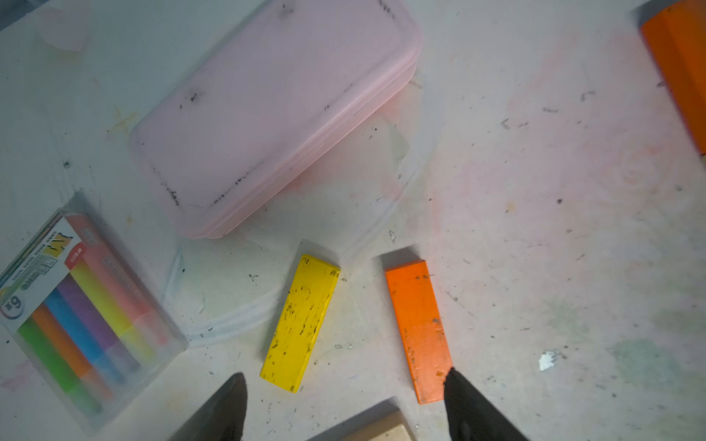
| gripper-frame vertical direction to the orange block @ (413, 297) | down |
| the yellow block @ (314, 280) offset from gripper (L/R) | left 2.2 centimetres |
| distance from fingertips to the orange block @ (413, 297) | 8.6 centimetres |
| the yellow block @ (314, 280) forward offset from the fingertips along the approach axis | 8.0 centimetres |
